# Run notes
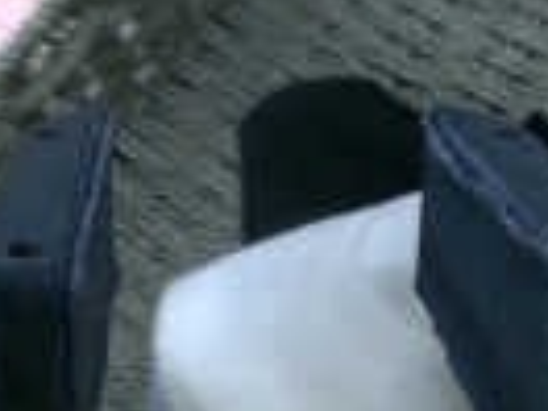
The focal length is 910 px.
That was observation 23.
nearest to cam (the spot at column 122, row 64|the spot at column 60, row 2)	spot at column 60, row 2
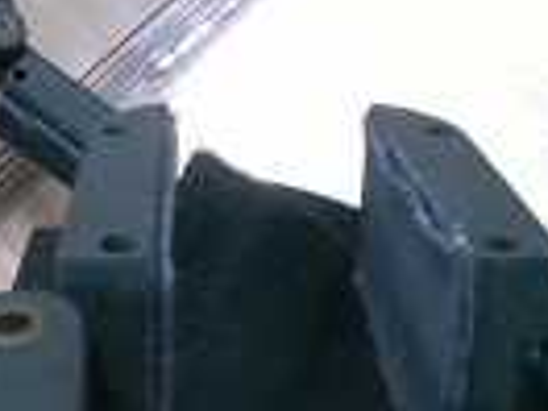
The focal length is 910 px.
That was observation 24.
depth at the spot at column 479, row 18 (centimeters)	20.4
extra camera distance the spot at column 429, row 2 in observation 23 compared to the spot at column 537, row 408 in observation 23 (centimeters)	17.4
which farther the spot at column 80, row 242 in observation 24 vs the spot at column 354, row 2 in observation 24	spot at column 354, row 2 in observation 24
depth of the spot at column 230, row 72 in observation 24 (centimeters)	22.2
